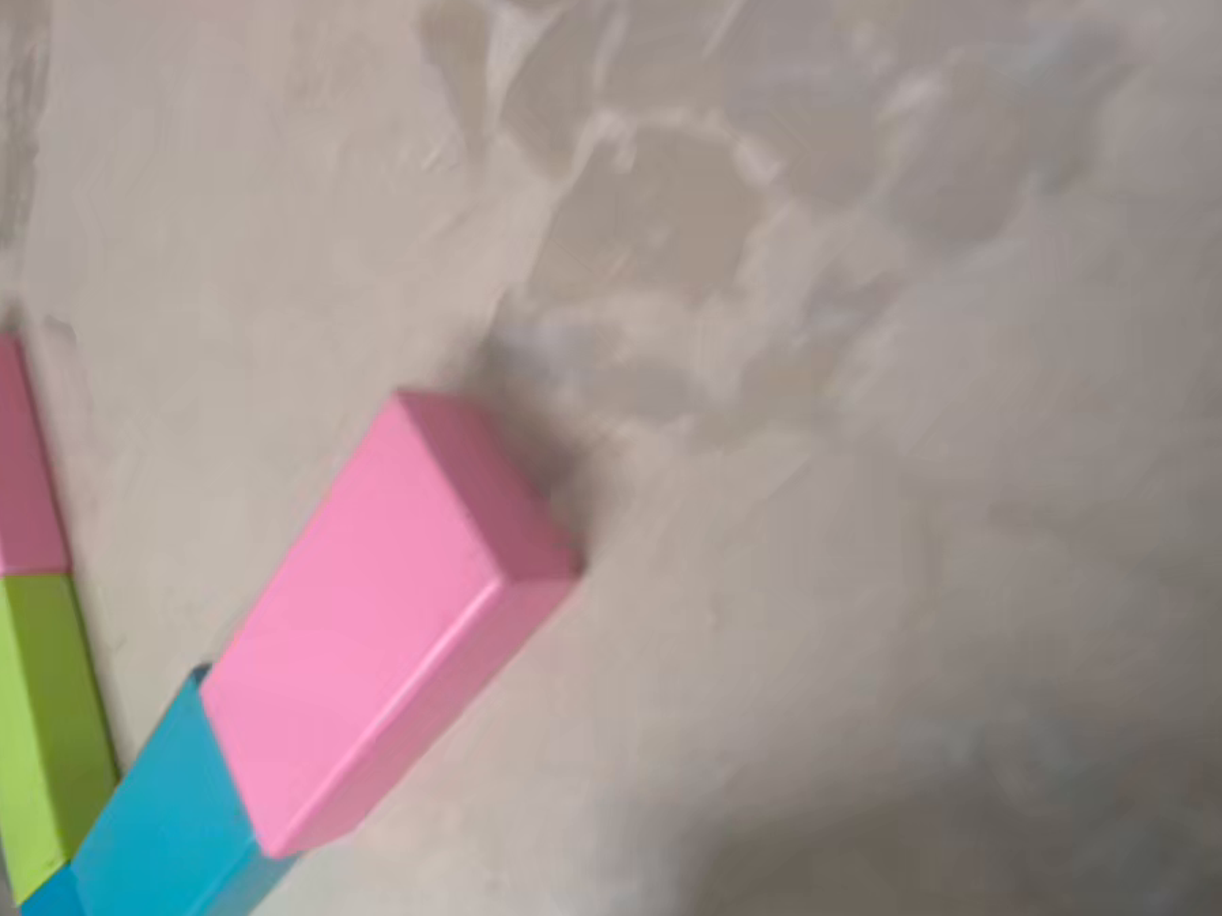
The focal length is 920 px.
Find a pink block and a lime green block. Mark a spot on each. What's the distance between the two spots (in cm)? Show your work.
Pink block: at (429, 566), depth: about 11.0 cm
Lime green block: at (48, 749), depth: about 18.6 cm
Difference across the image: about 8.9 cm
Depth difference = 18.6 - 11.0 = 7.6 cm
Straight-line distance = sqrt(difference across the image^2 + depth difference^2) = sqrt(8.9^2 + 7.6^2) = 11.7 cm
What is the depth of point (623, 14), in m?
0.108
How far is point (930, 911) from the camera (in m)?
0.086
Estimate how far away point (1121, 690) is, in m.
0.076
